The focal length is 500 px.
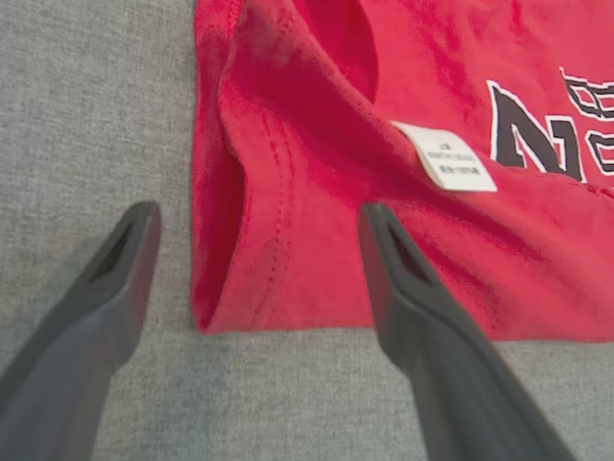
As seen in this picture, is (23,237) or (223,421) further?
(223,421)

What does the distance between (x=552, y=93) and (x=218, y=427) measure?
0.235 m

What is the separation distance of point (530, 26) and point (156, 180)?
22.0 centimetres

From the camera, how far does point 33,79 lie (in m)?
0.116

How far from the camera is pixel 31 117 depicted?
11.5cm

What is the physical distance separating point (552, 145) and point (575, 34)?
9.2cm

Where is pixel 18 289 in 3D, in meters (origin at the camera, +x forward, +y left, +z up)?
(0.109, 0.067, -0.014)

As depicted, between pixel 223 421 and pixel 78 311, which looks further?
pixel 223 421

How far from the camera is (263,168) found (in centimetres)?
13.6

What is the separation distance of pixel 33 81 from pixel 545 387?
0.751 feet

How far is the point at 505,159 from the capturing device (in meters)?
0.225

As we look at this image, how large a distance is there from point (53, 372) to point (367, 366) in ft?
0.396

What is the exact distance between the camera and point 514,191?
0.682ft

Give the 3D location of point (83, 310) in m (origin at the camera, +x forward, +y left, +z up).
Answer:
(0.073, 0.034, -0.012)

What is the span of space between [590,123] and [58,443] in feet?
1.004

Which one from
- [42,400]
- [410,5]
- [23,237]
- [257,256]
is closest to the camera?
[42,400]

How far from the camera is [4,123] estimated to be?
0.363 feet

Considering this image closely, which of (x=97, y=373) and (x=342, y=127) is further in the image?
(x=342, y=127)

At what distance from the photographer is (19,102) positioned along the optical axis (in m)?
0.113

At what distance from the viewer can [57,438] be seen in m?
0.061

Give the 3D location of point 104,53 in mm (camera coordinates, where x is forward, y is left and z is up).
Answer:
(128, 56, 49)

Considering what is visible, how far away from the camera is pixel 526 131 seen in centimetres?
24.1

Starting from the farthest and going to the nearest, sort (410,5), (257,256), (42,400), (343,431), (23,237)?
(410,5)
(343,431)
(257,256)
(23,237)
(42,400)
